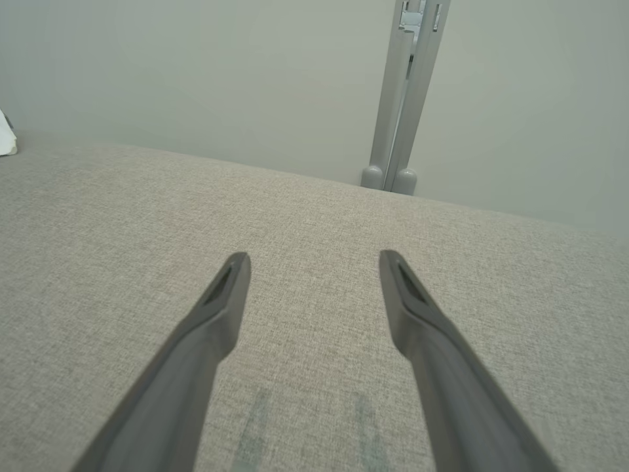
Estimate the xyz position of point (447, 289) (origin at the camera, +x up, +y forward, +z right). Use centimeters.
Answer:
(-3.4, 20.5, 8.4)

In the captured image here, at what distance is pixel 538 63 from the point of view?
1.442ft

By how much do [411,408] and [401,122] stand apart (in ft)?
1.563

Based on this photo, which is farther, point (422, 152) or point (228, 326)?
point (422, 152)

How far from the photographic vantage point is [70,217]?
0.239 m

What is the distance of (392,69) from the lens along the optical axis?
0.488 meters

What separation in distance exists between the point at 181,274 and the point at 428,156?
18.95 inches

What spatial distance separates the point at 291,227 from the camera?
0.801 feet

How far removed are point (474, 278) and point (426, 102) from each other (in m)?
0.382

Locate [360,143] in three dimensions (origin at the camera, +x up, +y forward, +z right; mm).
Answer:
(162, 569, 81)

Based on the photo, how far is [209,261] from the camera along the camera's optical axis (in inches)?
8.24

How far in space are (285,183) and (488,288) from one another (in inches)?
7.40

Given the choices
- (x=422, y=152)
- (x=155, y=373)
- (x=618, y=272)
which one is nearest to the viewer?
(x=155, y=373)

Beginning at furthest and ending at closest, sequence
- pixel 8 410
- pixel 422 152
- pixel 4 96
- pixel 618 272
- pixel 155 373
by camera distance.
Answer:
pixel 4 96, pixel 422 152, pixel 618 272, pixel 8 410, pixel 155 373

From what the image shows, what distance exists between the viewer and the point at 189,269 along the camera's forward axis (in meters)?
0.202

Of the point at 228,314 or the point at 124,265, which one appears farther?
the point at 124,265

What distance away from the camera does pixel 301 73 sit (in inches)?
20.58

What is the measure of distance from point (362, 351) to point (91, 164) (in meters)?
0.319

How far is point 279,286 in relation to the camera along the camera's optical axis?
19.5cm

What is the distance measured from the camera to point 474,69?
1.526 ft

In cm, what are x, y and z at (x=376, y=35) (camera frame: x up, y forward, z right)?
(29.1, 46.6, 9.0)

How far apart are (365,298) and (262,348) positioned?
67 millimetres
